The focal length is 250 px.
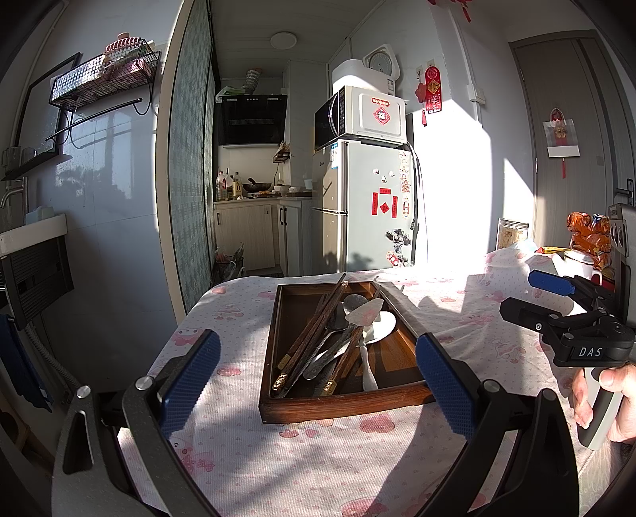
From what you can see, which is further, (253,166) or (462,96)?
(253,166)

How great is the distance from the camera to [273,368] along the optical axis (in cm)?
22.8

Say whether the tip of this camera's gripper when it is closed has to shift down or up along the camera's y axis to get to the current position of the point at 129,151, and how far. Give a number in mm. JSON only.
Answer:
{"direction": "up", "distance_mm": 363}

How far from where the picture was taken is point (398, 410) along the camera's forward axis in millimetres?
194

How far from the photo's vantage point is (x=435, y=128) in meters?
0.917

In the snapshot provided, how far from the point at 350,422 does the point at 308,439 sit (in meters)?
0.042

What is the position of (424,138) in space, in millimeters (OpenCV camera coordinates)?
(538, -617, 1012)

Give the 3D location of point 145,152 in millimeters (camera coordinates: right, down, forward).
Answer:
(-490, -320, 523)

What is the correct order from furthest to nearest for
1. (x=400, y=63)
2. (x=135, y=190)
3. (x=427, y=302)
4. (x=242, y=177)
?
(x=242, y=177) > (x=400, y=63) > (x=135, y=190) > (x=427, y=302)

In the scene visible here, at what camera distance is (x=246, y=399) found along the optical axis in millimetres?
212

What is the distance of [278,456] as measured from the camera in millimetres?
149

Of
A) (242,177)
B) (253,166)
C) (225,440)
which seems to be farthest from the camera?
(253,166)

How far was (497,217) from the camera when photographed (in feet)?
3.258

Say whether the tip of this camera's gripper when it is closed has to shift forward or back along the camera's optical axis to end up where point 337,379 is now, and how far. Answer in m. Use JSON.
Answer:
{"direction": "forward", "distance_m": 0.087}

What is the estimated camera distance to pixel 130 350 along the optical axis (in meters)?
0.646

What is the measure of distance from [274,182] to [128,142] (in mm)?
2116

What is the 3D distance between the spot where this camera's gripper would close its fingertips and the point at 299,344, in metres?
0.147

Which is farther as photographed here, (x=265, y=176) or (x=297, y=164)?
(x=265, y=176)

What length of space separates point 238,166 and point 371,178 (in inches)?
75.21

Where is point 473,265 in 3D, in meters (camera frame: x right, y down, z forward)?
(0.409, 0.005, 0.538)

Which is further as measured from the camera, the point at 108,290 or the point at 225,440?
the point at 108,290

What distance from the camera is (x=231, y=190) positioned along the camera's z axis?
2.187 metres

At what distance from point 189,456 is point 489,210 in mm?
1334

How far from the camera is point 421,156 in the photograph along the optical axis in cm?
106.3

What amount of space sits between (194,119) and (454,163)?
1454mm

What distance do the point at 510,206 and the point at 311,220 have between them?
3.807ft

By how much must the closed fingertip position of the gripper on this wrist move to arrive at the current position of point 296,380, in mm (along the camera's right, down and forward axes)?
(-19, 80, 89)
